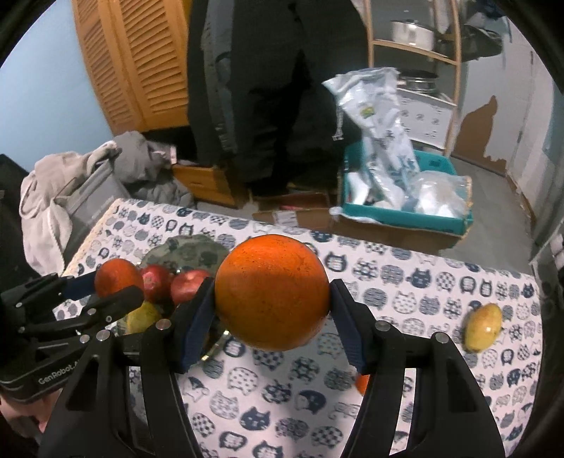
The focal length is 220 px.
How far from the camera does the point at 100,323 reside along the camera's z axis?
3.71 inches

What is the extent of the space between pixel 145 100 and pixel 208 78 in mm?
436

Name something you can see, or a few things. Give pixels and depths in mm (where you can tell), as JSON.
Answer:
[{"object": "yellow pear-like fruit", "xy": [483, 326]}, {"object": "plate", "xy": [190, 250], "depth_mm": 408}, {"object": "teal bin", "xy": [405, 211], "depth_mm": 449}, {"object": "cat-print tablecloth", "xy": [282, 405], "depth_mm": 210}]

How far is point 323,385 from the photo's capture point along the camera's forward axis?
227 mm

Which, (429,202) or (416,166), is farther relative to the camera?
(416,166)

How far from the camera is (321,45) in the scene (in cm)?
37.0

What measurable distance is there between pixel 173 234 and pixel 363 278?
1.255 feet

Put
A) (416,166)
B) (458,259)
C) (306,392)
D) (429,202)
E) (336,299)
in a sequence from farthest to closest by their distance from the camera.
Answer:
(458,259) → (416,166) → (429,202) → (306,392) → (336,299)

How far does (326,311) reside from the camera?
104mm

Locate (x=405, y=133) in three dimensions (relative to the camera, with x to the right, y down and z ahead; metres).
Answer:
(0.369, -0.262, 0.483)

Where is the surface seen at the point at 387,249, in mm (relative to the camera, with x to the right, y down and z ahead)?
(191, 36, 326)

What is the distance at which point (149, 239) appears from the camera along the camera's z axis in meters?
0.45

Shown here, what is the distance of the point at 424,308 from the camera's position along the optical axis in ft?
0.88

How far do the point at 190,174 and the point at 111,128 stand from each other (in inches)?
24.69

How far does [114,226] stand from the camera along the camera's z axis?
1.576 feet

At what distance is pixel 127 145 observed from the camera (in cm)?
70.1

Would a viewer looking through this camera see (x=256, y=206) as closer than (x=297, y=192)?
No

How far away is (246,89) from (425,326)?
0.58m
